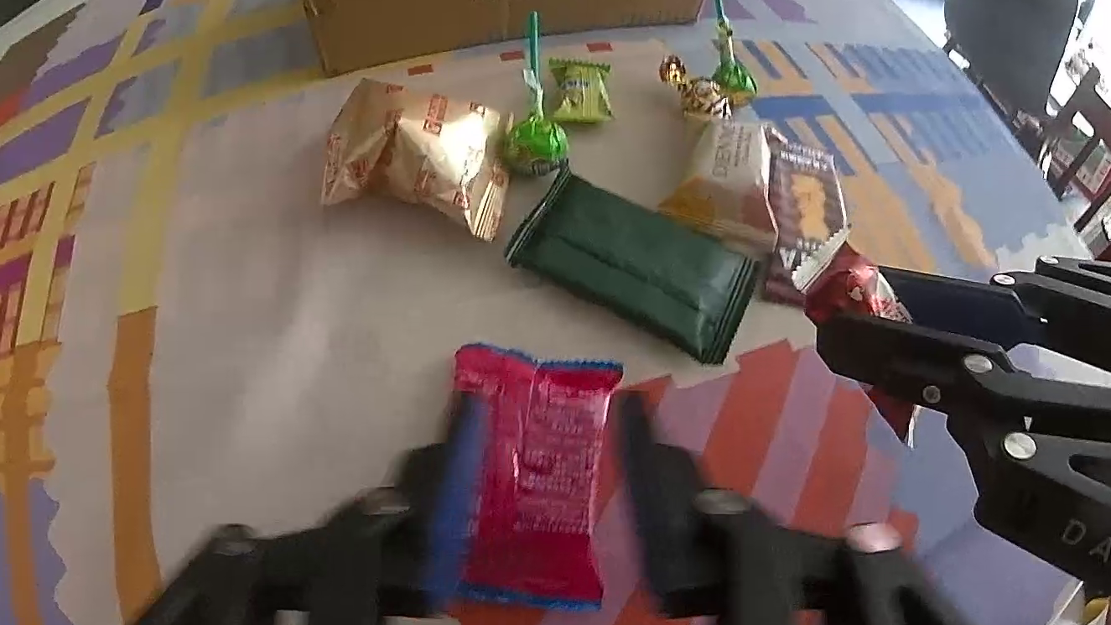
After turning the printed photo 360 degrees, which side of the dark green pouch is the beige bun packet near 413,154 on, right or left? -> left
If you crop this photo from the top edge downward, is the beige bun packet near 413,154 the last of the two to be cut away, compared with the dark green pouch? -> no
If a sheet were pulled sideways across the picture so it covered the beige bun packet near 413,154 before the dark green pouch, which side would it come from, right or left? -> left
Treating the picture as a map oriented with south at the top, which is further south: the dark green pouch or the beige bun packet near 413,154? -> the beige bun packet
